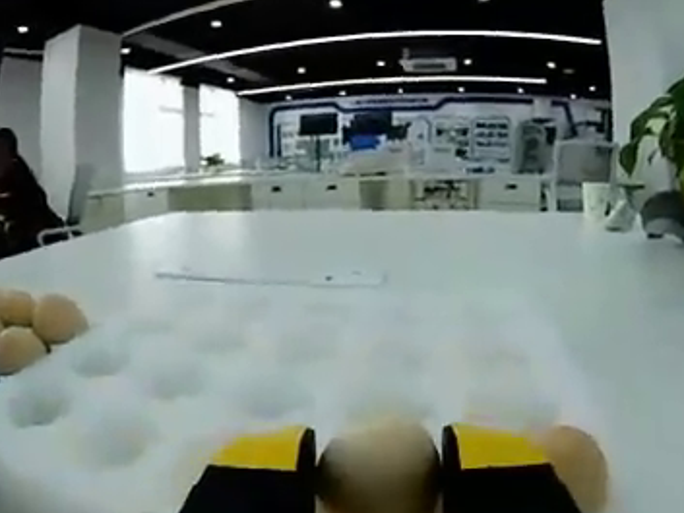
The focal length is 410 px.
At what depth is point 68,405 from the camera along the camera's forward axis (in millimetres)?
155

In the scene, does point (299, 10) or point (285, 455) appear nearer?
point (285, 455)

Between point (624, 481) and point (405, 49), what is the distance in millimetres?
6309

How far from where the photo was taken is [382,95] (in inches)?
233.60

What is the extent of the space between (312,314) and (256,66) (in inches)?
260.61

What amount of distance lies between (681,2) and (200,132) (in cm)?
625.9

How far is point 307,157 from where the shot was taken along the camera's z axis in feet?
20.140

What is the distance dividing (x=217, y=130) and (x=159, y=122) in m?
0.949

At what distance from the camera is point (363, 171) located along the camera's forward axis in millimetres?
2920

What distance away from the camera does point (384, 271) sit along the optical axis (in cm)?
48.8

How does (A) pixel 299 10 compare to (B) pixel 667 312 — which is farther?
(A) pixel 299 10

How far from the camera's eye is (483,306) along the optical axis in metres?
0.268

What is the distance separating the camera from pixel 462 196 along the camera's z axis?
110.12 inches

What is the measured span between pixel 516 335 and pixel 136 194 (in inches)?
144.81

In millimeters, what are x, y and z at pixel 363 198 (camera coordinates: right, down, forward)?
(145, -398, 2786)

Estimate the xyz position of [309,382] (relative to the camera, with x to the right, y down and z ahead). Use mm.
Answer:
(-16, 60, 189)

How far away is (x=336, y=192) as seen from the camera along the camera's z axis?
276.9 cm

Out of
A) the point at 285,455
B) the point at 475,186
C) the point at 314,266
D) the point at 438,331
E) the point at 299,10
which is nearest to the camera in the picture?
the point at 285,455

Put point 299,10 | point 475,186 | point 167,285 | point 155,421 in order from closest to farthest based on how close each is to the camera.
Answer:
point 155,421, point 167,285, point 475,186, point 299,10

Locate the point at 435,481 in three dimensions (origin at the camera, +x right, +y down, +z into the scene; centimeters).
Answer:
(2.4, 6.1, 9.6)

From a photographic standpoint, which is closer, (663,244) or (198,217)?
(663,244)

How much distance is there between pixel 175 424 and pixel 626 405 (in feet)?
0.766

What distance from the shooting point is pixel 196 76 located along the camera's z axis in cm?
581.0
